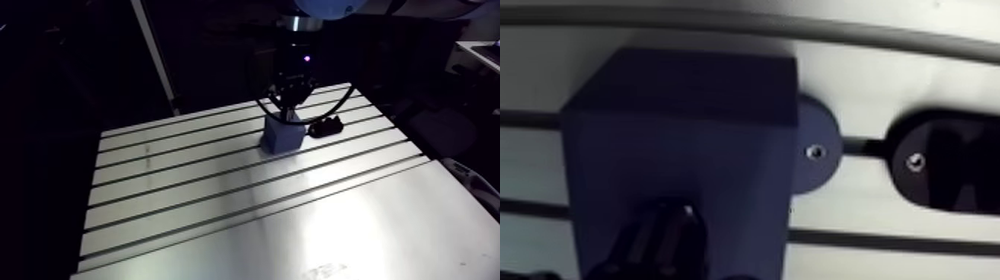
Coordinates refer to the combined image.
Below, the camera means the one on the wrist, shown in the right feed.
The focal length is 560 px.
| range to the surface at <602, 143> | 0.171 metres |
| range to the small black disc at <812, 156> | 0.237 metres |
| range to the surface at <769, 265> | 0.186 metres |
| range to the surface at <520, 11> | 0.231 metres |
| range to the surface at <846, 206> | 0.254 metres |
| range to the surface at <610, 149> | 0.172 metres |
